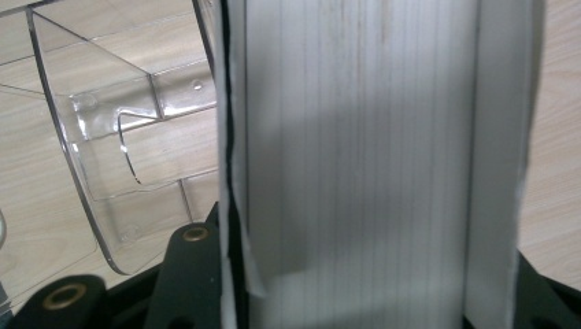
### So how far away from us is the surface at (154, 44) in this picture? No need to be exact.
26 cm.

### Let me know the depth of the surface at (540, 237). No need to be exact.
29 cm.

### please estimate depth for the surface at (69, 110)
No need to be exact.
26 cm.

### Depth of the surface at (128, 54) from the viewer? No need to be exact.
26 cm.

